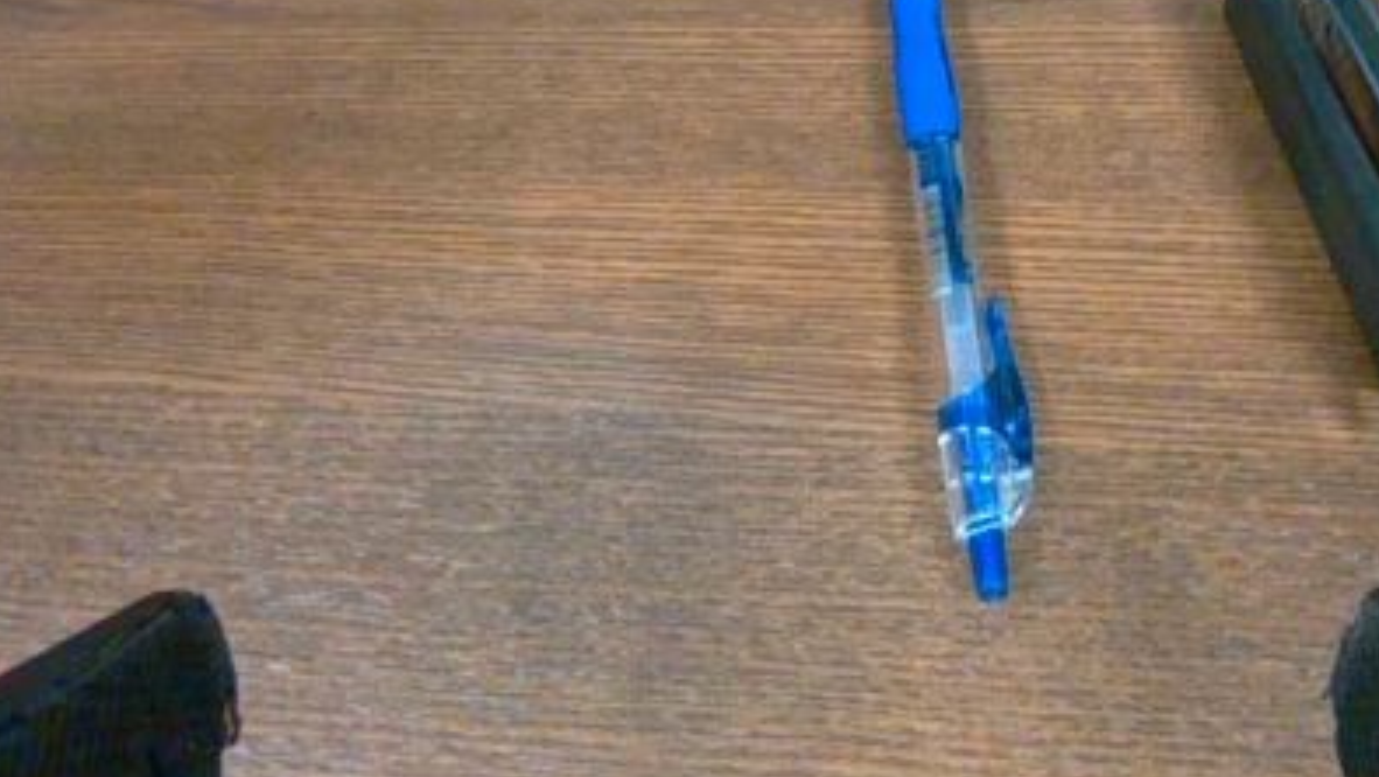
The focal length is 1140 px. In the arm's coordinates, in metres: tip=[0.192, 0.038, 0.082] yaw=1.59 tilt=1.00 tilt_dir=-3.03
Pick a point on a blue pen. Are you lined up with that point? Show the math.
Blue pen: pixel (985, 435)
Where the gripper would land, going straight down: (879, 773)
Offset right in the picture ≈ 0.020 m
Offset up in the picture ≈ 0.052 m
Picture right, in the arm's axes = (cos(yaw), sin(yaw)) = (cos(1.59), sin(1.59)) = (-0.019, 1.000)
Picture up, in the arm's axes = (-sin(yaw), cos(yaw)) = (-1.000, -0.019)
Move = offset right * picture right + offset up * picture up = 0.020 * (-0.019, 1.000) + 0.052 * (-1.000, -0.019) = (-0.052, 0.019) m
Target = tip + move = (0.192, 0.038) + (-0.052, 0.019) = (0.140, 0.057) m
Length of the move = sqrt((-0.052)^2 + 0.019^2) = 0.055 m
Lined up (within 0.02 m)? 0.055 >= 0.02, so no
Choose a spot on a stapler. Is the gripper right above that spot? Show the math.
Stapler: pixel (1373, 50)
Where the gripper would land, going straight down: (879, 773)
Offset right in the picture ≈ 0.097 m
Offset up in the picture ≈ 0.119 m
Picture right, in the arm's axes = (cos(yaw), sin(yaw)) = (cos(1.59), sin(1.59)) = (-0.019, 1.000)
Picture up, in the arm's axes = (-sin(yaw), cos(yaw)) = (-1.000, -0.019)
Move = offset right * picture right + offset up * picture up = 0.097 * (-0.019, 1.000) + 0.119 * (-1.000, -0.019) = (-0.121, 0.095) m
Target = tip + move = (0.192, 0.038) + (-0.121, 0.095) = (0.071, 0.133) m
Length of the move = sqrt((-0.121)^2 + 0.095^2) = 0.154 m
Lined up (within 0.02 m)? 0.154 >= 0.02, so no
